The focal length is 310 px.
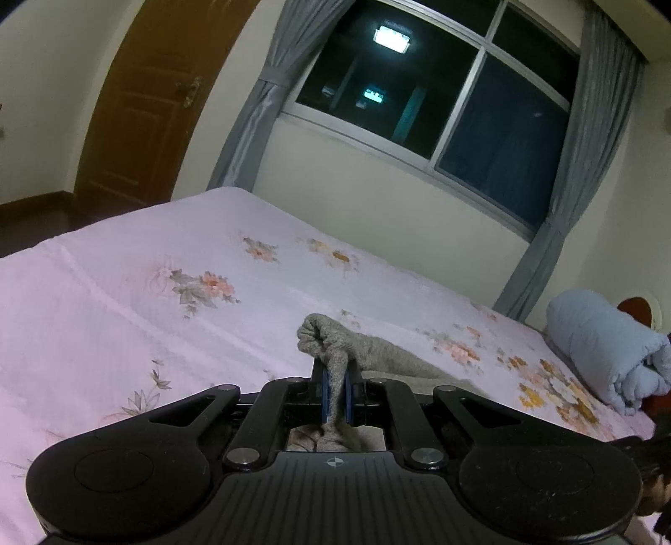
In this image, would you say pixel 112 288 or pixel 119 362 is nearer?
pixel 119 362

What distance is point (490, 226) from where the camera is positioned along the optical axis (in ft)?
5.085

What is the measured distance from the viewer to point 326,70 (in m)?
1.339

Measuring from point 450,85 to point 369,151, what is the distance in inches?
24.82

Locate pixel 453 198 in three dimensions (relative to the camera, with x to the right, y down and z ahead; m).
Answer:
(0.605, -0.479, 1.505)

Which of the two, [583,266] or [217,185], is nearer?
[217,185]

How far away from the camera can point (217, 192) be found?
2.905ft

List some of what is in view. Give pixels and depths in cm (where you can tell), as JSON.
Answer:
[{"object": "rolled pale-blue blanket", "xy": [608, 356]}, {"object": "dark window", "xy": [440, 97]}, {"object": "bed", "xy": [126, 294], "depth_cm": 31.4}]

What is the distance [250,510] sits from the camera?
44 millimetres

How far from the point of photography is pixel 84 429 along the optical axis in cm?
15.9

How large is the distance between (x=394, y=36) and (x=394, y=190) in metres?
0.909

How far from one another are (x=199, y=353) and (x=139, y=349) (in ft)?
0.217

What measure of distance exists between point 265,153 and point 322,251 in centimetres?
84.3

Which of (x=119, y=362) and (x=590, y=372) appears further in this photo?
(x=590, y=372)

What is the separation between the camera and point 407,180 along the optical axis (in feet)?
4.830

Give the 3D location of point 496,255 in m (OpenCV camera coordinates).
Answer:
(0.893, -0.201, 1.596)

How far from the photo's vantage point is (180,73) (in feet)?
3.995

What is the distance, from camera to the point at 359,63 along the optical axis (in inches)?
52.28
